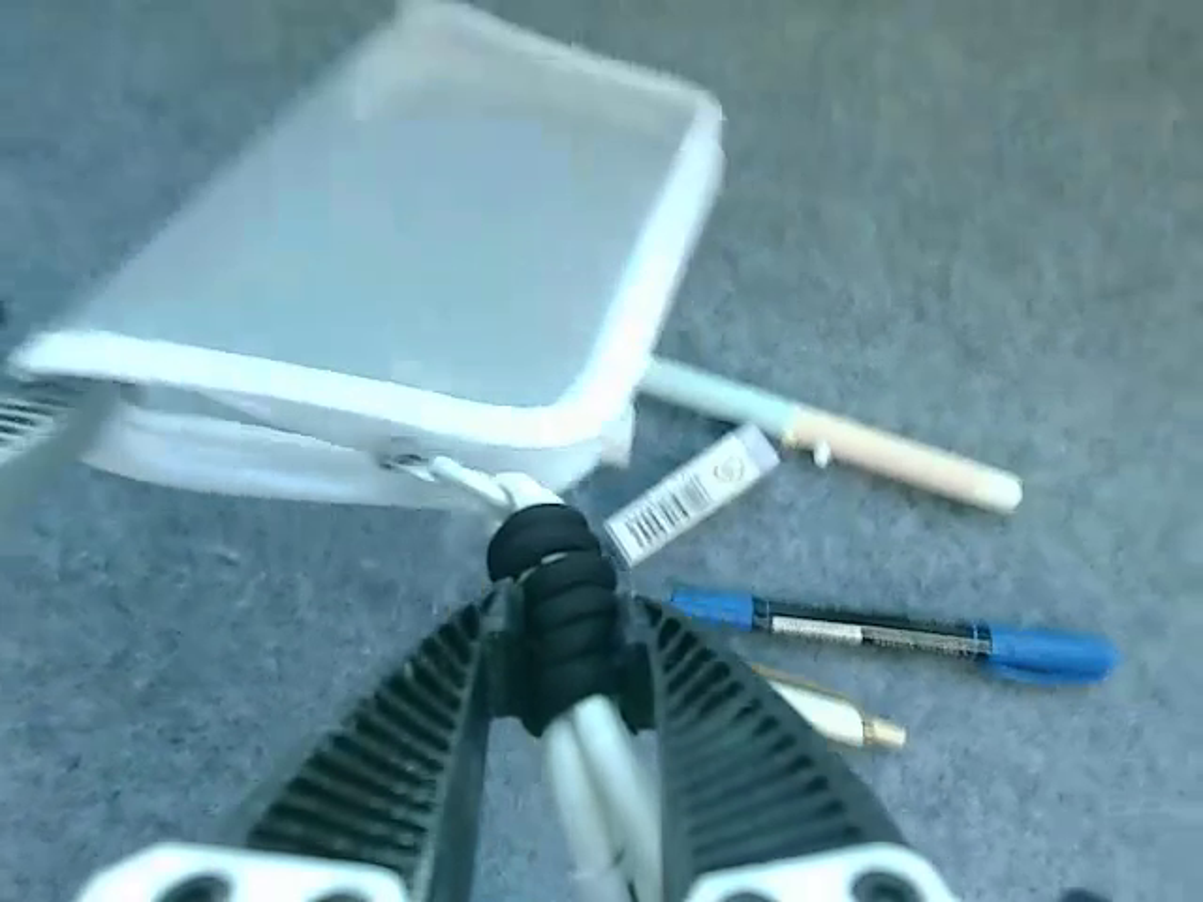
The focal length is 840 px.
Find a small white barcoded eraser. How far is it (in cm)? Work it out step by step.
Location: (741, 459)
Opposite edges: (616, 545), (768, 441)
Span in pixels = sqrt((768 - 616)^2 + (545 - 441)^2) = 184 px
Actual span: about 6.0 cm
Distance from the camera = focal length * actual span / span in pixels = 840 * 6.0 / 184 = 27.4 cm
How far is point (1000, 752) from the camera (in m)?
0.265
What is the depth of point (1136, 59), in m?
0.350
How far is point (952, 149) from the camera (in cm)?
33.2
